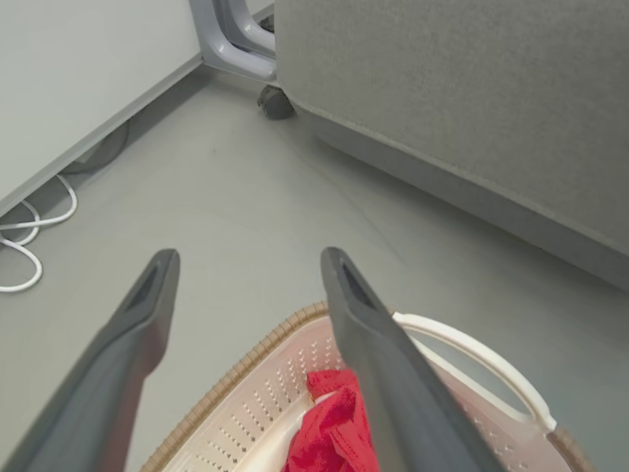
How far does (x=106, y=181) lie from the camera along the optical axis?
0.57 m

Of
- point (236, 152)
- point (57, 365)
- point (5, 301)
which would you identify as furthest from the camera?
point (236, 152)

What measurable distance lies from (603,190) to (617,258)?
0.08 m

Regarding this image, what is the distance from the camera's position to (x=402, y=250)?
502mm

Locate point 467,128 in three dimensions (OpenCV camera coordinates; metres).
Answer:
(0.142, -0.101, 0.367)

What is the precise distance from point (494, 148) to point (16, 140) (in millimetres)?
556

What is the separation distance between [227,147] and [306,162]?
5.41 inches

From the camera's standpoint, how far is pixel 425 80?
0.36 metres

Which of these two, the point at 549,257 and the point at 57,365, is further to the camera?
the point at 549,257

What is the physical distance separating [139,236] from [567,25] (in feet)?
1.68

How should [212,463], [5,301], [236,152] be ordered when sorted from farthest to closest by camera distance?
1. [236,152]
2. [5,301]
3. [212,463]

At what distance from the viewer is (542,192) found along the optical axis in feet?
1.20

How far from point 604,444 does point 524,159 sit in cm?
27.9

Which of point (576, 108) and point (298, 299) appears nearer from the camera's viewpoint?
point (576, 108)

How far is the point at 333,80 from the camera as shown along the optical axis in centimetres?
42.4

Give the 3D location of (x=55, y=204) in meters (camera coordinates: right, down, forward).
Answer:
(-0.410, -0.050, 0.536)

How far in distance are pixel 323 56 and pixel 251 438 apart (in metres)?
0.40

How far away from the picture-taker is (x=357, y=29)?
364 millimetres

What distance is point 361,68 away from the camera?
39.1 cm

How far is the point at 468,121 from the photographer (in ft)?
1.19

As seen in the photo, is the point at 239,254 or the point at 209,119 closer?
the point at 239,254

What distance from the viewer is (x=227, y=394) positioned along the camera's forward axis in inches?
10.21

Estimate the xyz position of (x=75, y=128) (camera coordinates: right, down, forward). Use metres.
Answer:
(-0.345, -0.157, 0.491)
